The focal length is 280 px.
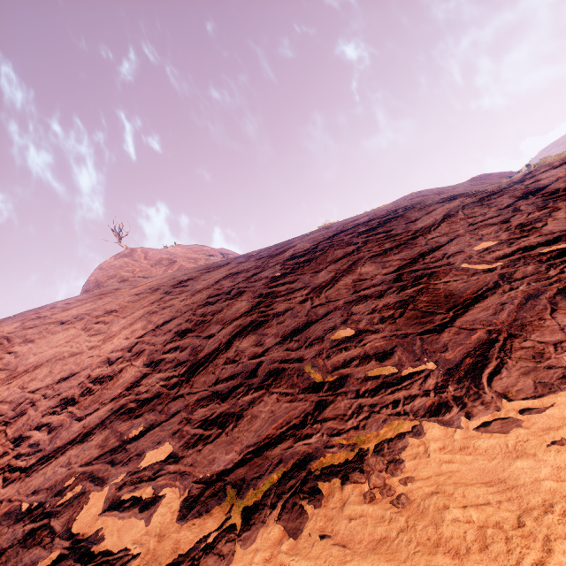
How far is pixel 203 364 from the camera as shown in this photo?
5.60 metres

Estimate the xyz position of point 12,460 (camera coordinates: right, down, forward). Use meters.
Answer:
(-5.24, 3.44, 5.49)

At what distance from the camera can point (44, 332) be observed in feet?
35.6

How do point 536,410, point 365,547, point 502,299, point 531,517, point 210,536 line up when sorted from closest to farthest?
point 531,517
point 365,547
point 536,410
point 210,536
point 502,299

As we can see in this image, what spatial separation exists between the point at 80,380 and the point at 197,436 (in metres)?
5.56

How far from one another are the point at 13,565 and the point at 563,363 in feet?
18.2

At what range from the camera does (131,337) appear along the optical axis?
27.7ft

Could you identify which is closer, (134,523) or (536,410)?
(536,410)

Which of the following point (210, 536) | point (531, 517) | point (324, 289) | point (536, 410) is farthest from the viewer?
point (324, 289)

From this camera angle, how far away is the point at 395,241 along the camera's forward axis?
6.86 metres

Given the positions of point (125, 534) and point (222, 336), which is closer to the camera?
point (125, 534)

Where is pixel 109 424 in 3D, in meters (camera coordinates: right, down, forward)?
(-3.21, 2.63, 5.23)

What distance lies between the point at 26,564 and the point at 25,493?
2069mm

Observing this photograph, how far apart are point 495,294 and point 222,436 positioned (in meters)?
3.84

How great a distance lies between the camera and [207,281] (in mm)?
10180

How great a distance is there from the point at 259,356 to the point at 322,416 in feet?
6.70

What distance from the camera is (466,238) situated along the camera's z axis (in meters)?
5.51

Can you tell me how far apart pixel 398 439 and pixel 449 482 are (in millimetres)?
611

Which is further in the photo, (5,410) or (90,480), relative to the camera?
(5,410)

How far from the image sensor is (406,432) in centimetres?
235

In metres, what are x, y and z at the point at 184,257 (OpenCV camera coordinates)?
(-9.67, -2.47, 27.75)

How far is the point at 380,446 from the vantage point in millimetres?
2346

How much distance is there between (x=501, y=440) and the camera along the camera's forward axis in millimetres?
1834
